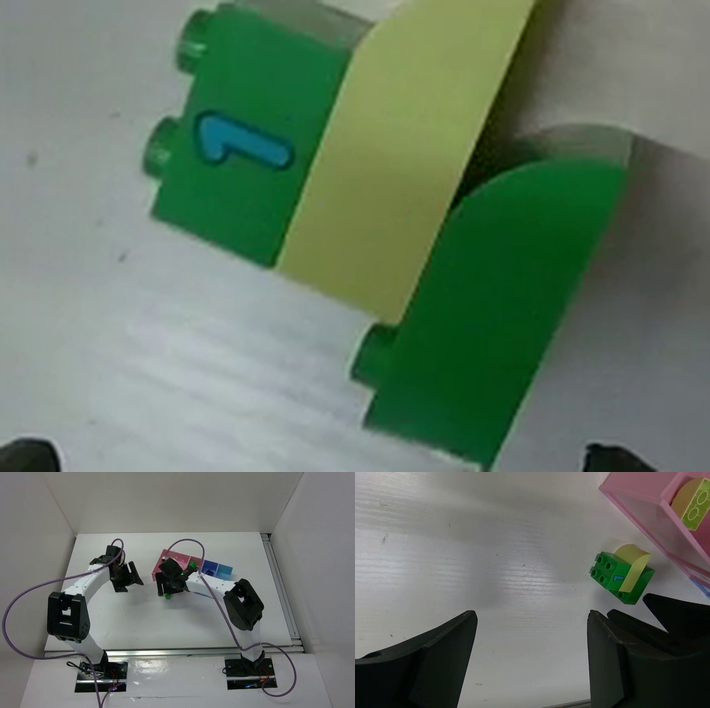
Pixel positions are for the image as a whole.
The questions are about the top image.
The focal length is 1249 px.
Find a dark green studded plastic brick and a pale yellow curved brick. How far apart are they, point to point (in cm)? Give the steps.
Dark green studded plastic brick: at (216, 134), depth ≈ 16.6 cm
Pale yellow curved brick: at (417, 134), depth ≈ 15.9 cm
Gap in the image plane ≈ 2.6 cm
Depth gap = 16.6 − 15.9 = 0.7 cm
Straight-line distance = √(gap in the image plane² + depth gap²) = √(2.6² + 0.7²) = 2.7 cm
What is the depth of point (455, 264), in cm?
16.3
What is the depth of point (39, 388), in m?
0.219
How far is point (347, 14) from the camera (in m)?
0.187
